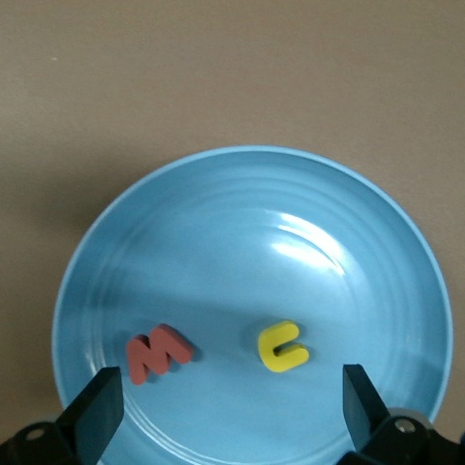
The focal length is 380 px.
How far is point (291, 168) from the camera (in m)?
0.185
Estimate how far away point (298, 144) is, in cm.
20.3
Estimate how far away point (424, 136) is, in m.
0.205
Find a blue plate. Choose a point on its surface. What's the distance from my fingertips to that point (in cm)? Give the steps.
Where the fingertips would meet: pixel (233, 370), depth: about 16.4 cm
Blue plate: pixel (265, 243), depth: about 20.1 cm
Ahead = object depth - fingertip depth = 20.1 - 16.4 = 3.7 cm
Right of the fingertips: about 1.5 cm
Down from the fingertips: about -5.5 cm
Distance = sqrt(ahead^2 + right^2 + down^2) = sqrt(3.7^2 + 1.5^2 + (-5.5)^2) = 6.8 cm
